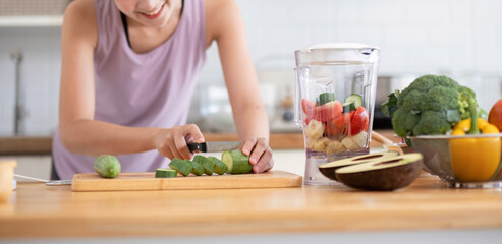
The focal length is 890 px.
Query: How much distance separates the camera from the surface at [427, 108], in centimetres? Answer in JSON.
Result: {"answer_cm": 123.7}
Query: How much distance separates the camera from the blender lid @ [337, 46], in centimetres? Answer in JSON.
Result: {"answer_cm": 131.1}
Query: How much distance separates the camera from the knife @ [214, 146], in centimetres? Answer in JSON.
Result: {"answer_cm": 146.9}
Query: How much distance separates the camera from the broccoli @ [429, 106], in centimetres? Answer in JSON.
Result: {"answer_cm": 123.4}
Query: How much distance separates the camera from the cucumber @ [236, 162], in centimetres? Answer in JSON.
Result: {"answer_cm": 139.4}
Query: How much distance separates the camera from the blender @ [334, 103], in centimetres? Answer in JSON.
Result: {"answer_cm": 130.7}
